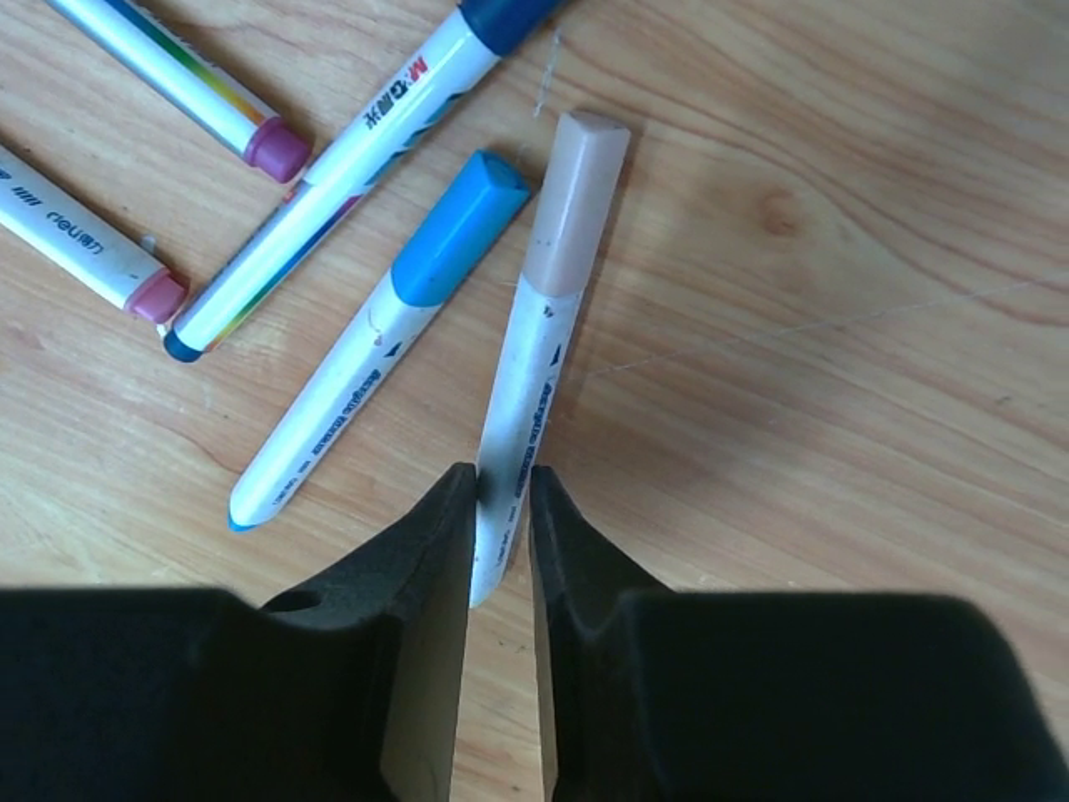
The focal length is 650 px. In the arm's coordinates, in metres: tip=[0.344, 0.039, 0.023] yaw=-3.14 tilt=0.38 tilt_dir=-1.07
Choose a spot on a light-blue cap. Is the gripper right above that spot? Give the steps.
Light-blue cap: pixel (461, 229)
Where the gripper would land: (501, 482)
Error right in the picture ≈ -0.005 m
Error up in the picture ≈ 0.059 m
Picture right, in the arm's axes = (cos(yaw), sin(yaw)) = (cos(-3.14), sin(-3.14)) = (-1.000, -0.002)
Picture up, in the arm's axes = (-sin(yaw), cos(yaw)) = (0.002, -1.000)
Move = error right × picture right + error up × picture up = -0.005 × (-1.000, -0.002) + 0.059 × (0.002, -1.000) = (0.005, -0.059) m
Goal = tip + move = (0.344, 0.039) + (0.005, -0.059) = (0.349, -0.020) m
Distance to move = √(0.005² + (-0.059)²) = 0.059 m
Lined up (within 0.02 m)? 0.059 ≥ 0.02, so no
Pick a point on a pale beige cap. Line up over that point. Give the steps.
Pale beige cap: pixel (577, 204)
Where the gripper would land: (501, 482)
Error right in the picture ≈ 0.015 m
Error up in the picture ≈ 0.064 m
Picture right, in the arm's axes = (cos(yaw), sin(yaw)) = (cos(-3.14), sin(-3.14)) = (-1.000, -0.002)
Picture up, in the arm's axes = (-sin(yaw), cos(yaw)) = (0.002, -1.000)
Move = error right × picture right + error up × picture up = 0.015 × (-1.000, -0.002) + 0.064 × (0.002, -1.000) = (-0.015, -0.064) m
Goal = tip + move = (0.344, 0.039) + (-0.015, -0.064) = (0.329, -0.025) m
Distance to move = √((-0.015)² + (-0.064)²) = 0.066 m
Lined up already (within 0.02 m)? 0.066 ≥ 0.02, so no
